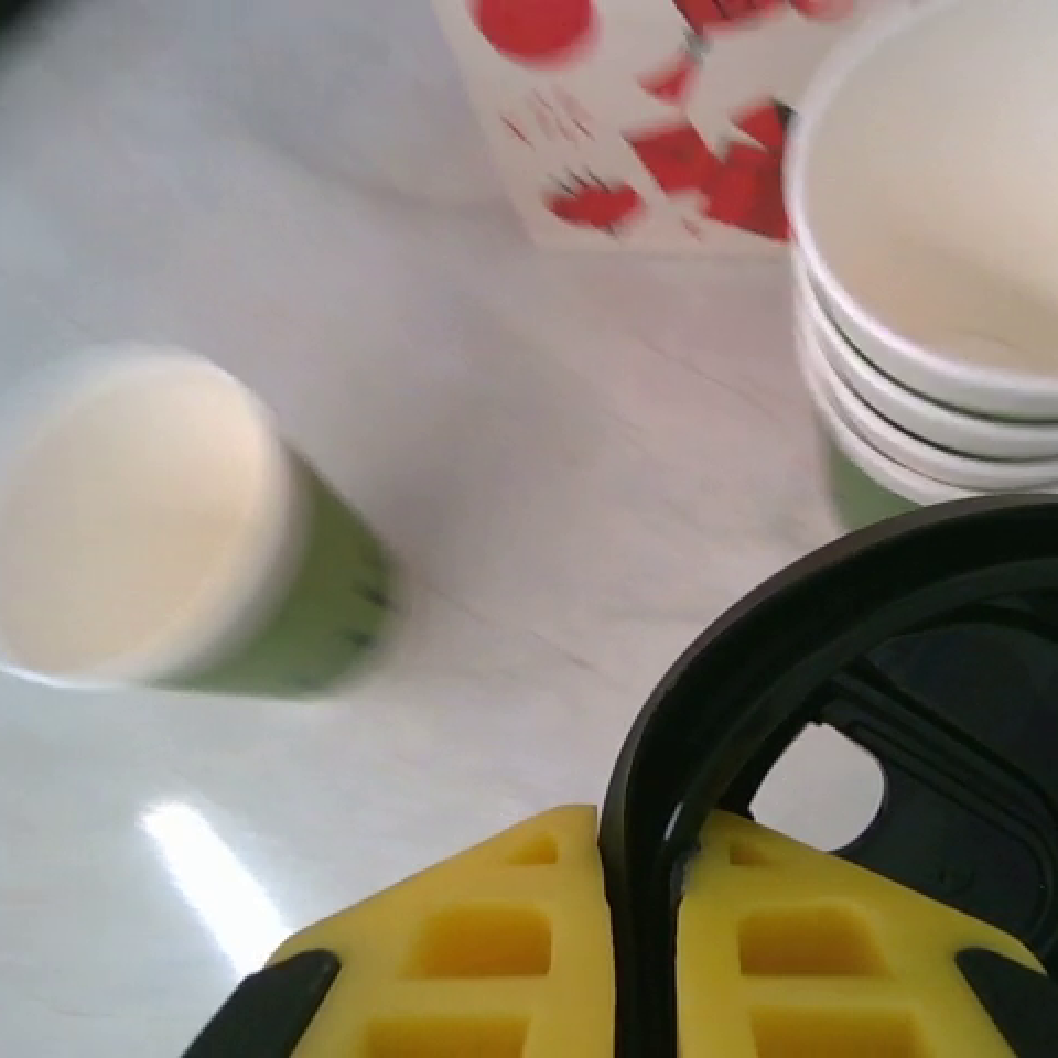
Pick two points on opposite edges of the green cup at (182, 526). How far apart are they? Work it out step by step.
Actual size ≈ 8.6 cm
Edges: (176, 686), (189, 353)
Apparent size = √((189 − 176)² + (686 − 353)²) = 333 px
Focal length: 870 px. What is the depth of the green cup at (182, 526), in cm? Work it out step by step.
Depth = focal length × actual size ÷ apparent size = 870 × 8.6 ÷ 333 = 22.5 cm
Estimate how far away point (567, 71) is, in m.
0.260
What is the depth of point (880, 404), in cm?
16.4
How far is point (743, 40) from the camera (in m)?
0.238
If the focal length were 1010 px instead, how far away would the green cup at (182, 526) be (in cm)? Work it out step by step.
Depth = focal length × actual size ÷ apparent size = 1010 × 8.6 ÷ 333 = 26.1 cm
